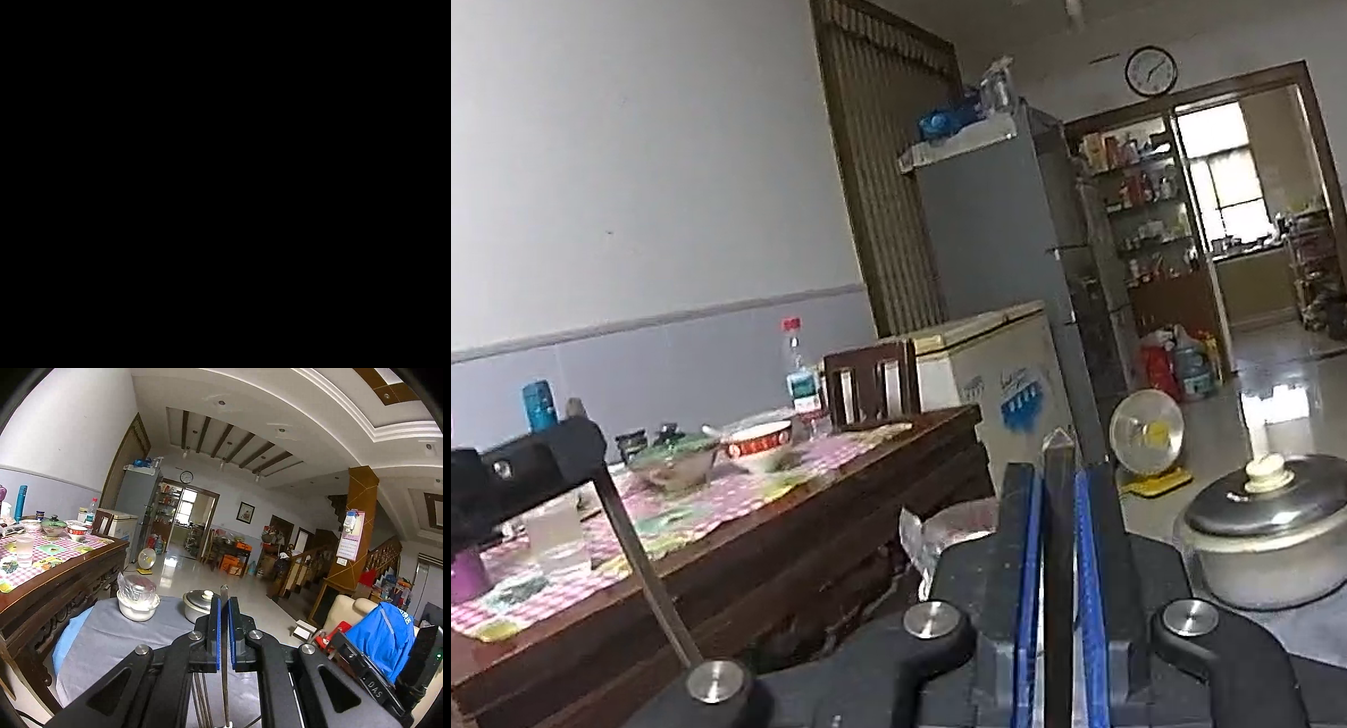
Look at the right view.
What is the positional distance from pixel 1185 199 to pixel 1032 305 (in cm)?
242.1

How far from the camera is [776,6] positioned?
262.5cm

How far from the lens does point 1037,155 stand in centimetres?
305.3

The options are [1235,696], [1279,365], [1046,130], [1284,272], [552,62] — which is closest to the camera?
[1235,696]

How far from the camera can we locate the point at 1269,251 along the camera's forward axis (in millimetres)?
4545

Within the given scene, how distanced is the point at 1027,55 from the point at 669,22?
10.936 feet

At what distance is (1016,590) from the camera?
0.094 meters

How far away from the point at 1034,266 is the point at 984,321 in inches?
37.60

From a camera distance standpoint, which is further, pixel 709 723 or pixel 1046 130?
pixel 1046 130

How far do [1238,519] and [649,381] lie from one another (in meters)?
1.610

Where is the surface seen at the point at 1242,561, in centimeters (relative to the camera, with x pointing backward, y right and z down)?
(-60.9, 32.8, 20.3)

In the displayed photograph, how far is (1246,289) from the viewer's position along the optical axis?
4.719 metres

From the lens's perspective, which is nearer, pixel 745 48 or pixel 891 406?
pixel 891 406

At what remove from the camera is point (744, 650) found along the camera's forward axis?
695mm

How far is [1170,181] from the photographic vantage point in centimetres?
451.3

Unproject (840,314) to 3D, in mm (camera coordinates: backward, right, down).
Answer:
(-2729, -228, -187)

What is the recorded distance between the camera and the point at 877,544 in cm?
92.9

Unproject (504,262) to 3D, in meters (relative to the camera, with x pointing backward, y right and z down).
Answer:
(-1.505, -0.981, -0.214)

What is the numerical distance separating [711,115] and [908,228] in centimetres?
130.5

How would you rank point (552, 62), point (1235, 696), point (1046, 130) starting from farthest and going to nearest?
1. point (1046, 130)
2. point (552, 62)
3. point (1235, 696)

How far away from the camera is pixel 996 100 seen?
3.152 m

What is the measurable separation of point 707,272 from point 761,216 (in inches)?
14.70

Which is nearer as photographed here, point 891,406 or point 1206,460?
point 891,406
